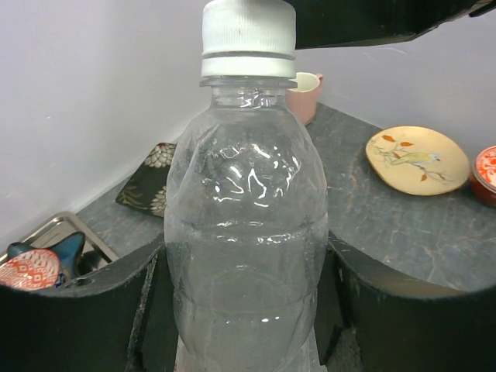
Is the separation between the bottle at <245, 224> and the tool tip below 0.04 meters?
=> no
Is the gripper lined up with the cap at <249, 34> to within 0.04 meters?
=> no
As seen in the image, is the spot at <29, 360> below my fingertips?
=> yes
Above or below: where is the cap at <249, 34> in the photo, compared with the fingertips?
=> above
